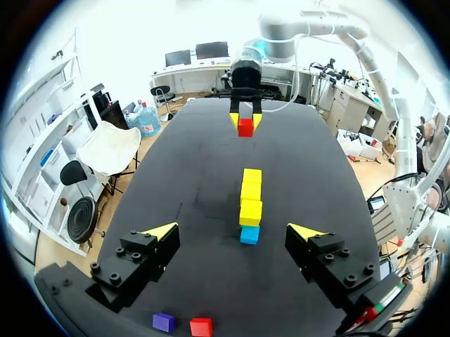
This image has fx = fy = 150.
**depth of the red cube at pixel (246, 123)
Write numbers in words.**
thirty-one centimetres

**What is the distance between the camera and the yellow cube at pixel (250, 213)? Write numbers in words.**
twenty-one centimetres

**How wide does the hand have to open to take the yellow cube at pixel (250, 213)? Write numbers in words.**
three centimetres

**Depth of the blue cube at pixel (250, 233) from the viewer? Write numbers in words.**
twenty-four centimetres

